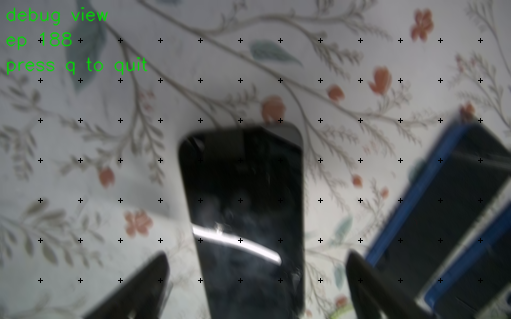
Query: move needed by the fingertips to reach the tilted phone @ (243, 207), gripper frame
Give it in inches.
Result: 0.3 inches to the left; 0.4 inches up; 1.0 inches forward
